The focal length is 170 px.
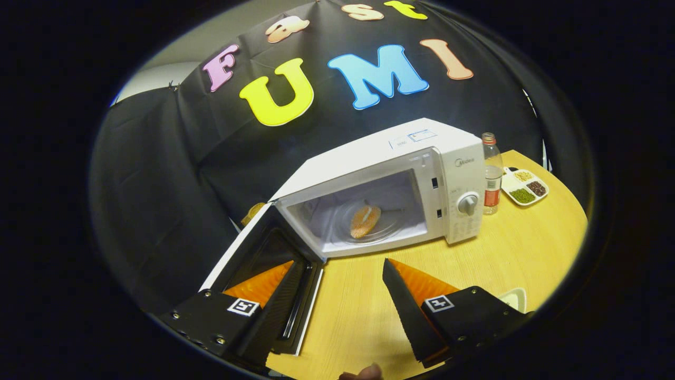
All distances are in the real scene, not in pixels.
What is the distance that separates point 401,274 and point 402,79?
723 millimetres

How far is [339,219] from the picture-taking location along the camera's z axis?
496mm

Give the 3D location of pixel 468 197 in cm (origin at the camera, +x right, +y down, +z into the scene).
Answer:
(21.4, 0.6, 21.7)

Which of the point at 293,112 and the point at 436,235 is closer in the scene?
the point at 436,235

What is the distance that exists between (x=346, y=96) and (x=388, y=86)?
0.571 feet

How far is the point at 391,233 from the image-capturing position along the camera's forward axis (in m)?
0.365

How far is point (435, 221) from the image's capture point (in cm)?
29.8

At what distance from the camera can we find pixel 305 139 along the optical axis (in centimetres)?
65.6

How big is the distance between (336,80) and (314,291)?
78.5 cm

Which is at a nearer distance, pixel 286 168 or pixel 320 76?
pixel 320 76

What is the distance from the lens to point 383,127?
0.604 metres

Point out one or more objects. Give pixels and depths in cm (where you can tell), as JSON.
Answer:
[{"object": "glass plate", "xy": [390, 225]}, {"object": "microwave", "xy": [454, 159], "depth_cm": 19.6}]

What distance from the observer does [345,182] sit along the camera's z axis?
285 millimetres

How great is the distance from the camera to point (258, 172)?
2.425 feet

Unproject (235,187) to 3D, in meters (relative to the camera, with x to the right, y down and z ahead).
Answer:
(-0.528, -0.038, 0.749)

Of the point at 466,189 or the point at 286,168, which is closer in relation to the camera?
the point at 466,189

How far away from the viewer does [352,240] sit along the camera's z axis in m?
0.400

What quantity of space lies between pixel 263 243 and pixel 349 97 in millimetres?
627
